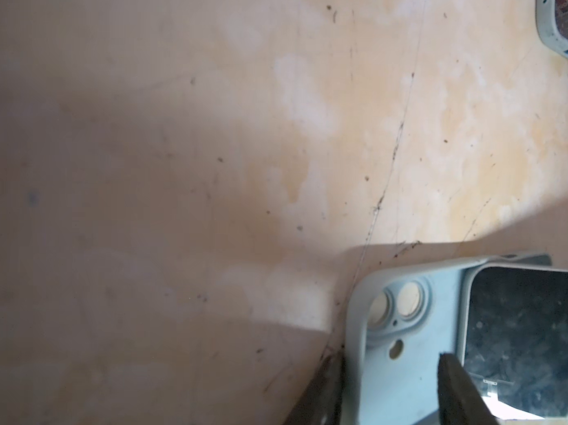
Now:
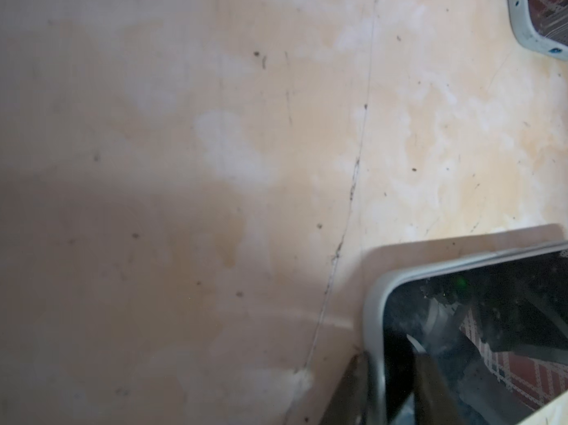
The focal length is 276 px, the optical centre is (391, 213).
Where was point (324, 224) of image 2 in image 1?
[370, 177]
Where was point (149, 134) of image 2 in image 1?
[237, 67]
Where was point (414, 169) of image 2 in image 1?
[445, 141]
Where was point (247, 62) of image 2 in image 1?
[321, 14]
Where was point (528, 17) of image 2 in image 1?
[553, 16]
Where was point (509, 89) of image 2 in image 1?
[527, 81]
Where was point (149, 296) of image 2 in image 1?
[227, 217]
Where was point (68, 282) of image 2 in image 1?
[164, 192]
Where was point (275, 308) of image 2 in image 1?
[326, 246]
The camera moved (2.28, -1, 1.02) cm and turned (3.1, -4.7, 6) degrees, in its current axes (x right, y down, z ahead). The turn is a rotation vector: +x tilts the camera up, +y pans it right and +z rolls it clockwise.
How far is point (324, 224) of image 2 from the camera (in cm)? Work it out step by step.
Same point in image 1: (370, 177)
Lens distortion: small
Corrected for the turn = (370, 177) rotated by (-3.1, 4.7, -6) degrees = (390, 193)
Shift in x = 390 − 324 = 66 px
Pixels from centre = 390 − 391 = -1 px
Depth = (focal length × move right − pixels from centre × move ahead) ÷ shift = (276 × 2.28 − (-1) × 1.02) ÷ 66 = (629.28 − (-1.02)) ÷ 66 = 630.3 ÷ 66 = 9.5 cm
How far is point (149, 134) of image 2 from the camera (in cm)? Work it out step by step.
Same point in image 1: (237, 67)
Lens distortion: small, but non-square pixels can throw off triangulation
Estimated depth ≈ 7.1 cm
